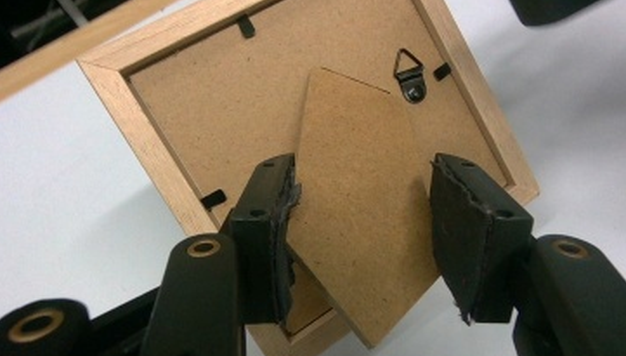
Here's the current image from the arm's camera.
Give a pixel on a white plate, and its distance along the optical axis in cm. No white plate in view, so I can't say.
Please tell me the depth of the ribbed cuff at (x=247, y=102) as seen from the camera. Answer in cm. I don't see a ribbed cuff.
What depth does the camera see the spot at (x=229, y=13) at (cm)? 10.8 centimeters
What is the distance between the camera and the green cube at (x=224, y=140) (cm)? This image doesn't seem to have a green cube in it.
Point to the backing board. (x=214, y=96)
